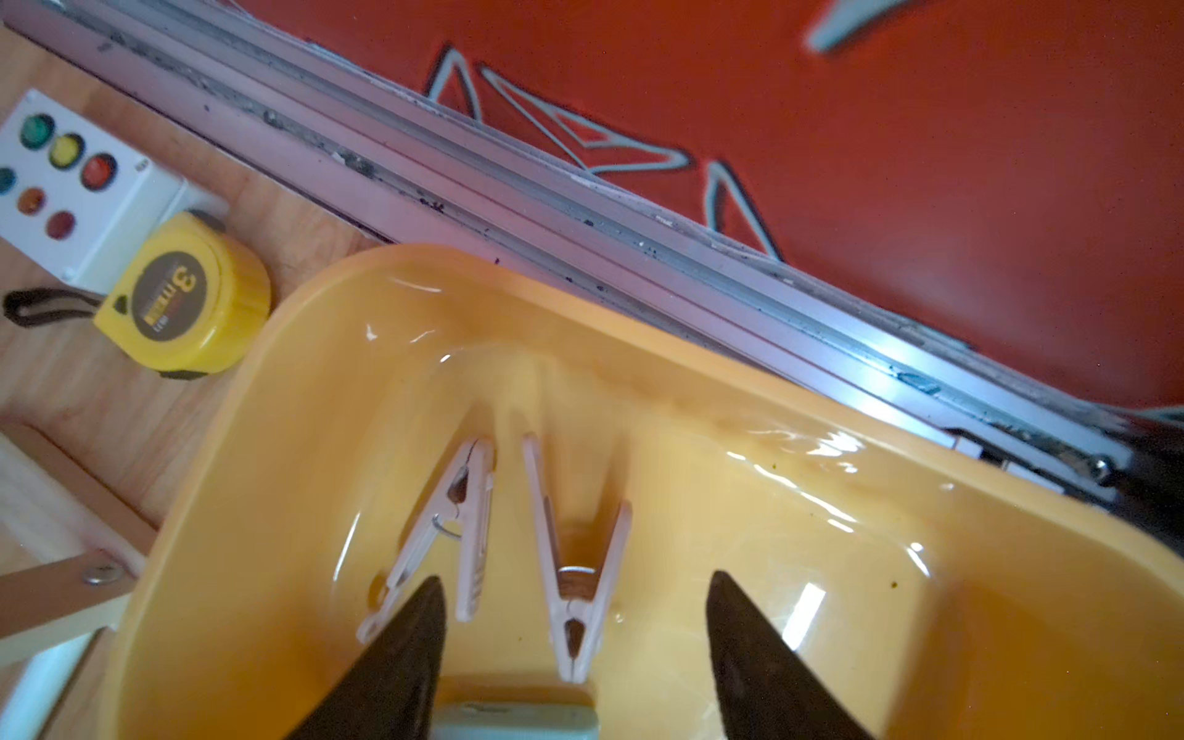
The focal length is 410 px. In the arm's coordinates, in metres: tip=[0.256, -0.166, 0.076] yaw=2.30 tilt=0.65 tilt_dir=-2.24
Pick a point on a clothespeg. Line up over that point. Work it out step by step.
Clothespeg: pixel (458, 502)
Going straight down, the gripper lands at: (602, 537)
Offset right in the picture ~ -0.052 m
Offset up in the picture ~ 0.012 m
Picture right, in the arm's axes = (cos(yaw), sin(yaw)) = (cos(2.30), sin(2.30)) = (-0.666, 0.746)
Picture up, in the arm's axes = (-sin(yaw), cos(yaw)) = (-0.746, -0.666)
Move = offset right * picture right + offset up * picture up = -0.052 * (-0.666, 0.746) + 0.012 * (-0.746, -0.666) = (0.026, -0.047) m
Target = tip + move = (0.256, -0.166) + (0.026, -0.047) = (0.282, -0.213) m
Distance to move = sqrt(0.026**2 + (-0.047)**2) = 0.054 m
Lined up to begin with (within 0.02 m)? 0.054 >= 0.02, so no
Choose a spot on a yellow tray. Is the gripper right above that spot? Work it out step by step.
Yellow tray: pixel (996, 620)
Going straight down, the gripper lands at: (602, 537)
Offset right in the picture ~ 0.123 m
Offset up in the picture ~ -0.017 m
Picture right, in the arm's axes = (cos(yaw), sin(yaw)) = (cos(2.30), sin(2.30)) = (-0.666, 0.746)
Picture up, in the arm's axes = (-sin(yaw), cos(yaw)) = (-0.746, -0.666)
Move = offset right * picture right + offset up * picture up = 0.123 * (-0.666, 0.746) + (-0.017) * (-0.746, -0.666) = (-0.069, 0.103) m
Target = tip + move = (0.256, -0.166) + (-0.069, 0.103) = (0.187, -0.063) m
Distance to move = sqrt((-0.069)**2 + 0.103**2) = 0.124 m
Lined up (within 0.02 m)? 0.124 >= 0.02, so no
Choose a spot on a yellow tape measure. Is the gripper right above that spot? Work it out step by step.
Yellow tape measure: pixel (182, 312)
Going straight down, the gripper lands at: (602, 537)
Offset right in the picture ~ -0.167 m
Offset up in the picture ~ 0.078 m
Picture right, in the arm's axes = (cos(yaw), sin(yaw)) = (cos(2.30), sin(2.30)) = (-0.666, 0.746)
Picture up, in the arm's axes = (-sin(yaw), cos(yaw)) = (-0.746, -0.666)
Move = offset right * picture right + offset up * picture up = -0.167 * (-0.666, 0.746) + 0.078 * (-0.746, -0.666) = (0.053, -0.177) m
Target = tip + move = (0.256, -0.166) + (0.053, -0.177) = (0.309, -0.343) m
Distance to move = sqrt(0.053**2 + (-0.177)**2) = 0.185 m
Lined up (within 0.02 m)? 0.185 >= 0.02, so no
